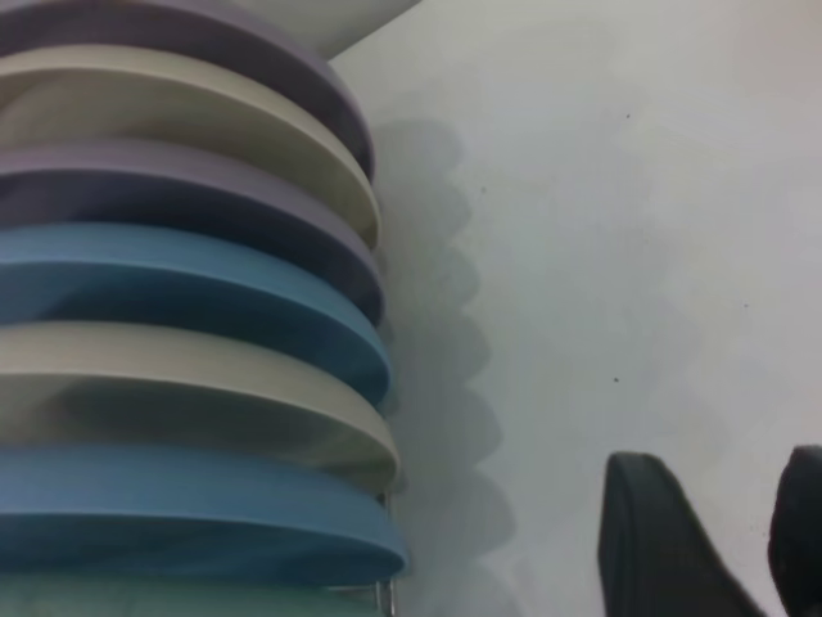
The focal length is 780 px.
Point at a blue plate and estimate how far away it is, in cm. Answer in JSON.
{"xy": [135, 510], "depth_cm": 21.8}
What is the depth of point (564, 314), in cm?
35.4
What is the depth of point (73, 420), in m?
0.259
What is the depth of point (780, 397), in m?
0.293
